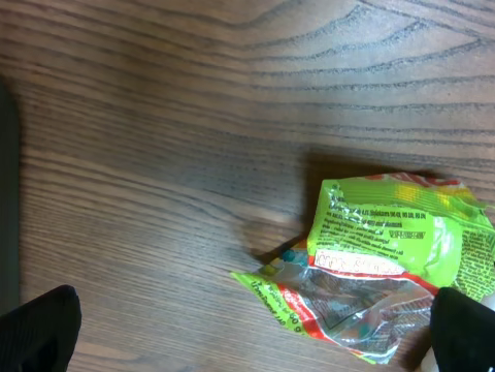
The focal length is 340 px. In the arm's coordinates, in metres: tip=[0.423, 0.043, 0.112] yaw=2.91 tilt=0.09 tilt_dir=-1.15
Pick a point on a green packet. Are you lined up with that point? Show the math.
Green packet: pixel (404, 241)
Spot straight below the gripper: (260, 168)
Offset right in the image ~ 0.072 m
Offset up in the image ~ -0.016 m
Image right, in the arm's axes = (cos(yaw), sin(yaw)) = (cos(2.91), sin(2.91)) = (-0.973, 0.230)
Image up, in the arm's axes = (-sin(yaw), cos(yaw)) = (-0.230, -0.973)
Move = offset right * image right + offset up * image up = 0.072 * (-0.973, 0.230) + (-0.016) * (-0.230, -0.973) = (-0.066, 0.032) m
Goal = tip + move = (0.423, 0.043) + (-0.066, 0.032) = (0.357, 0.075) m
Distance to move = sqrt((-0.066)**2 + 0.032**2) = 0.073 m
Lined up (within 0.02 m)? 0.073 >= 0.02, so no
